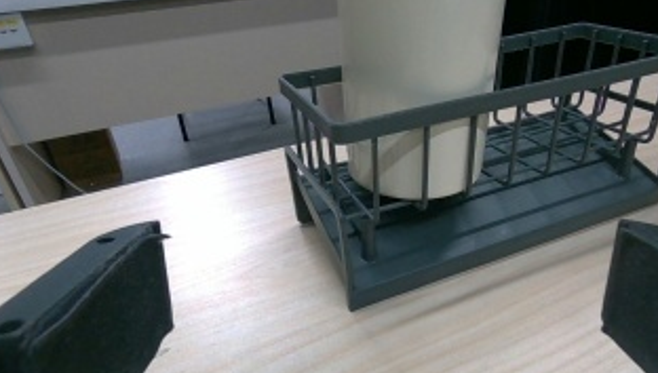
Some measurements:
* **depth separation the tumbler seen at (420, 62) to the basket seen at (536, 197):** 7.9 cm
* **farther from viewpoint the spot at (389, 253) vs the spot at (83, 169):** the spot at (83, 169)
* **camera proximity the spot at (180, 190) vs the spot at (395, 237):** the spot at (395, 237)
* **the spot at (279, 180) z-depth:** 37.8 cm
* **nearer item, the spot at (614, 79) vs the spot at (296, 222):** the spot at (614, 79)
* **the spot at (395, 237) to the basket seen at (536, 197) dist:** 9.9 cm
* **measured distance the spot at (614, 79) to the tumbler seen at (420, 62):** 11.4 cm
